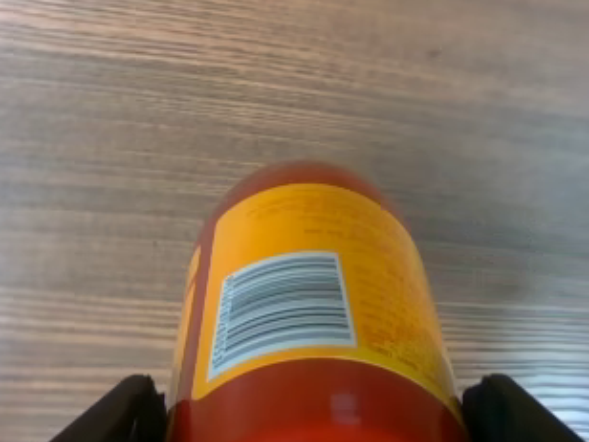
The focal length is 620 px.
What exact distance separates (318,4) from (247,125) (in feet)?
0.24

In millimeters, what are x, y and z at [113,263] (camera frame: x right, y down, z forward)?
(-95, 22, 333)

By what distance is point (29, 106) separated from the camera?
1.003ft

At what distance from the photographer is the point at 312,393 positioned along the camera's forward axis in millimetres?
83

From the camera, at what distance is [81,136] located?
31.3 cm

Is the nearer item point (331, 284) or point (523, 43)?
point (331, 284)

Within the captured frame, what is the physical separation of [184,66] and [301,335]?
9.64 inches

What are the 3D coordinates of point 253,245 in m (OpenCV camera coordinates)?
(-0.008, 0.005, 0.118)

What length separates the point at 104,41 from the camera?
0.30m

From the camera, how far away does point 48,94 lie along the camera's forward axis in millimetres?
305

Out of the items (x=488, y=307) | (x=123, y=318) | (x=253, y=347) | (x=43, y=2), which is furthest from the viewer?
(x=488, y=307)

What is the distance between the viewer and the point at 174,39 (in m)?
0.31

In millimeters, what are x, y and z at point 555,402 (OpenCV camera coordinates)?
(171, 119, 405)

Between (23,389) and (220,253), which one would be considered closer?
(220,253)

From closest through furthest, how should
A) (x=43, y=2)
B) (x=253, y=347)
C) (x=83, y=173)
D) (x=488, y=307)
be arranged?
(x=253, y=347)
(x=43, y=2)
(x=83, y=173)
(x=488, y=307)

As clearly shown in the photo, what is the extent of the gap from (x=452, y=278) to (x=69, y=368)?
0.726 ft

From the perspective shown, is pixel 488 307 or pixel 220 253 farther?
pixel 488 307

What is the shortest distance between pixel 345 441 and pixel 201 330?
0.123ft

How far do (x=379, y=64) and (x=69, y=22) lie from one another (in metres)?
0.16

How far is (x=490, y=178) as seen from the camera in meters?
0.35

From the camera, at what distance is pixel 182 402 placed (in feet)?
0.31

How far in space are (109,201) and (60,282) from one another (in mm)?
50

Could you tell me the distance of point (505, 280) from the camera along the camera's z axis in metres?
0.37
